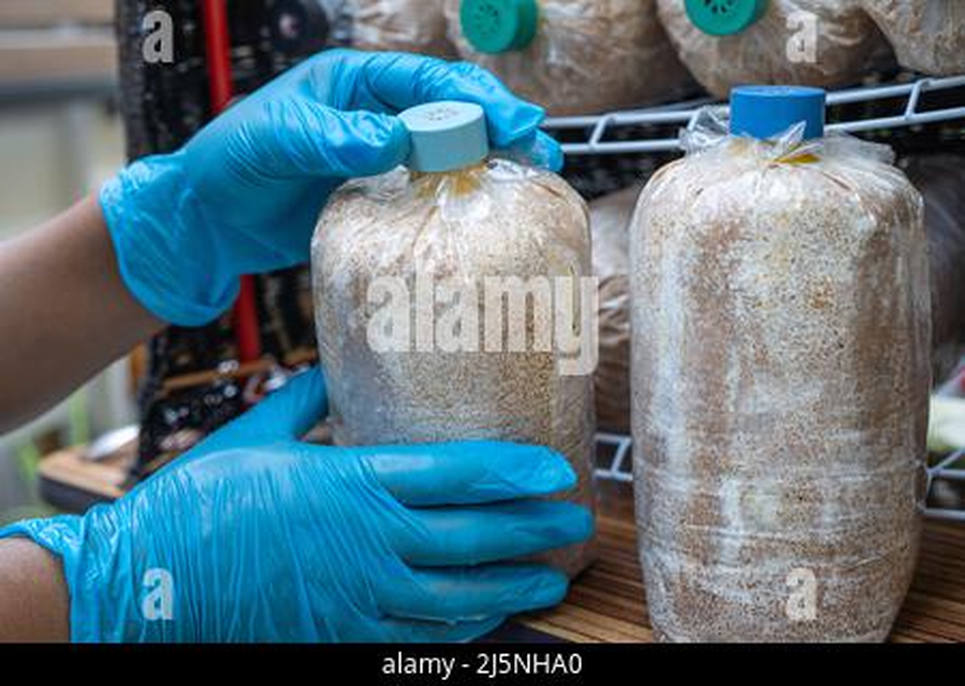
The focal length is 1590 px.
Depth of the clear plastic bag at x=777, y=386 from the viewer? 60.2 cm
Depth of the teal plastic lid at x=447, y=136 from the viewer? 63.6 cm
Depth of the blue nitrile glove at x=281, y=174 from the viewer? 72.0 cm
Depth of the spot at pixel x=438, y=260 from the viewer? 62.2 cm
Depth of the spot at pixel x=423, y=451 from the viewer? 64.8 cm
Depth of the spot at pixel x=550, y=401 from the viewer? 65.8 cm
